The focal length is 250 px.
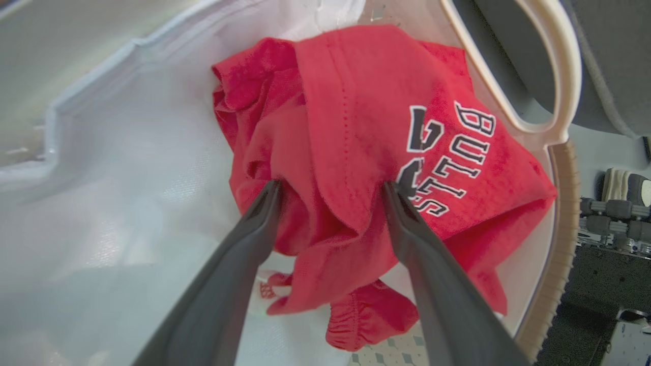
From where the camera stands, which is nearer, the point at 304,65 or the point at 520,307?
the point at 304,65

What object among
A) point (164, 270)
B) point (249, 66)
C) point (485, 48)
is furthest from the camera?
point (485, 48)

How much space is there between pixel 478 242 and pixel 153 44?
0.178 meters

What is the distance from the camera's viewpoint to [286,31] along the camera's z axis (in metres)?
0.134

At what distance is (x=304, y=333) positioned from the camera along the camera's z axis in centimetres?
16.6

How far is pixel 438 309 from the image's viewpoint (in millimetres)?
62

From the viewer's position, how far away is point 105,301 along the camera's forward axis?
118mm

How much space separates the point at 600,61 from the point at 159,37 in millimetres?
353

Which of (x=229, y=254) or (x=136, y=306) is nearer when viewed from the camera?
(x=229, y=254)

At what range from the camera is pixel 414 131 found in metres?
0.105

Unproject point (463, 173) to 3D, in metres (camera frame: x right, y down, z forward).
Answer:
(0.068, 0.000, 0.124)

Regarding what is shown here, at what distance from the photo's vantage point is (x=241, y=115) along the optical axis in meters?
0.128

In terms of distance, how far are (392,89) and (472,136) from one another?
4.6 cm

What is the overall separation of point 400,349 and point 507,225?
10.7 cm

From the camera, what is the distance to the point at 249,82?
123 millimetres

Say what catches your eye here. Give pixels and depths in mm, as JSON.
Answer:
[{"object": "red clothing", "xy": [355, 118], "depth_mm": 99}, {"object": "white liner", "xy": [127, 163], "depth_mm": 110}]

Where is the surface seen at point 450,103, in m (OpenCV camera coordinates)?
(0.055, -0.032, 0.110)

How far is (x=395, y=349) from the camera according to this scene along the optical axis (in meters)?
0.165
